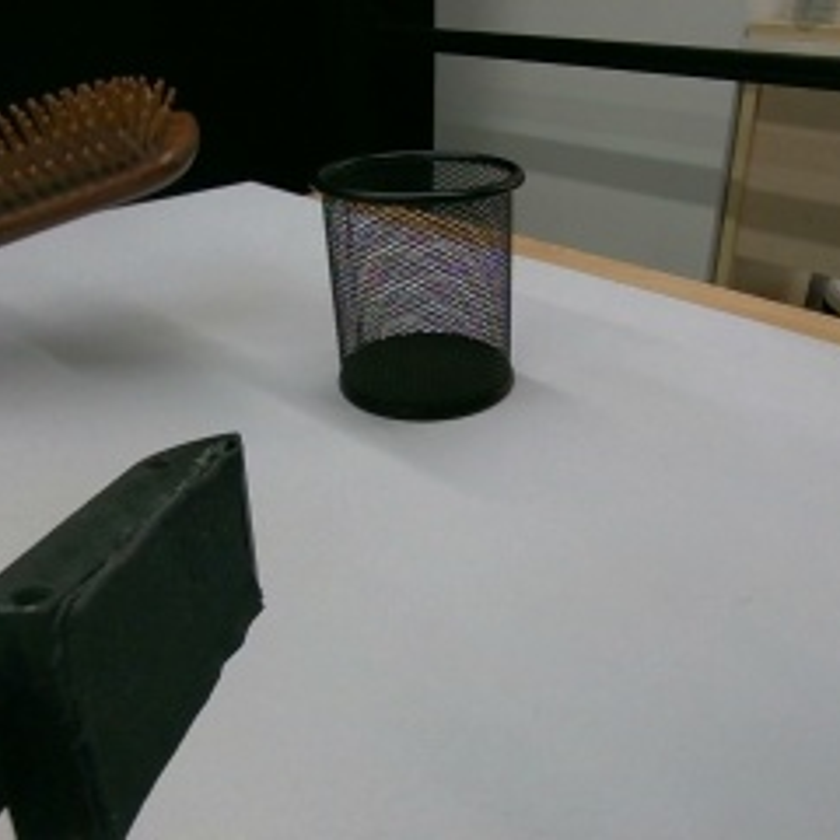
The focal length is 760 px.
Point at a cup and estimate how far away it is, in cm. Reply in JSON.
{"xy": [418, 204], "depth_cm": 28.6}
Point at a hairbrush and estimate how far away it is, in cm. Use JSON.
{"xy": [89, 148], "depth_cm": 33.3}
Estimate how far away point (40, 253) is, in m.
0.522
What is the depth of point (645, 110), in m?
1.484
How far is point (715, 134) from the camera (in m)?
1.426
